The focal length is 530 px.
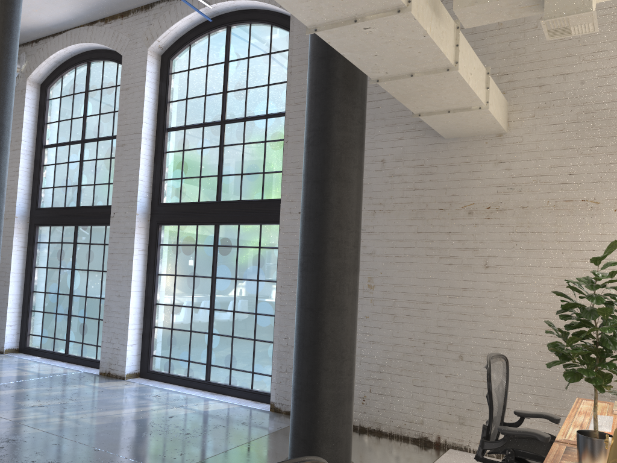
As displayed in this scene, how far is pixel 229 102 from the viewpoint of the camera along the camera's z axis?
7.28 m

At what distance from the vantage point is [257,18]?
706 cm

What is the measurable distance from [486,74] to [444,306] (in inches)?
85.9

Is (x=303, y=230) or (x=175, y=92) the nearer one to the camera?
(x=303, y=230)

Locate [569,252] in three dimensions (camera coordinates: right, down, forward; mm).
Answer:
(2288, 115, 4680)

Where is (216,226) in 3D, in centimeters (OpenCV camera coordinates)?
(-124, -17, 719)

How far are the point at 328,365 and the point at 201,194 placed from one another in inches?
154

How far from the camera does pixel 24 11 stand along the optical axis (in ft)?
27.1

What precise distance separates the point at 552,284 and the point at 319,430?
2.40 meters

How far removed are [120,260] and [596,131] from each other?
617 centimetres

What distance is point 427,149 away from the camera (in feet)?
17.8

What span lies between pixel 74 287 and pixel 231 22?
191 inches

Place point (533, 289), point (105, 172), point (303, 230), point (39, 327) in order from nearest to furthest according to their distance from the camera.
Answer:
1. point (303, 230)
2. point (533, 289)
3. point (105, 172)
4. point (39, 327)

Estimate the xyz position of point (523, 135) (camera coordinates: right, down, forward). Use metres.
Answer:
(1.99, -0.97, 4.96)

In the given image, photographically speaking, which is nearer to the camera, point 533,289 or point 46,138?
point 533,289

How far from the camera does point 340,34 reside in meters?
3.14

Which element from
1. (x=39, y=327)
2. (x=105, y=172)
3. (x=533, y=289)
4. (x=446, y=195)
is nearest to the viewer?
(x=533, y=289)

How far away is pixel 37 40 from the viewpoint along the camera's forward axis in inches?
364

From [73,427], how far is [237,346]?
2.22 meters

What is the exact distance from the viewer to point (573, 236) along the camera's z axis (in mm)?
4674

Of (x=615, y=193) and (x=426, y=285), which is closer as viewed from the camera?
(x=615, y=193)

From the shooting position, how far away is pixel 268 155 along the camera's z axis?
6869 mm

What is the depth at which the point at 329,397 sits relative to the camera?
426 centimetres
